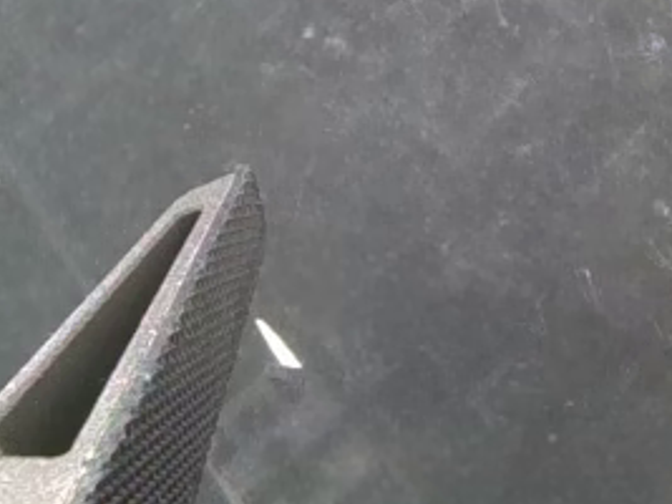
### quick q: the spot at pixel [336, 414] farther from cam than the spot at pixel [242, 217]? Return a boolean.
True

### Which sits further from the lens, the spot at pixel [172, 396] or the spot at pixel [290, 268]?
The spot at pixel [290, 268]

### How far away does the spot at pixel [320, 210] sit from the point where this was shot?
~0.291 meters

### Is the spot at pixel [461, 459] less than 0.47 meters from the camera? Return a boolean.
True

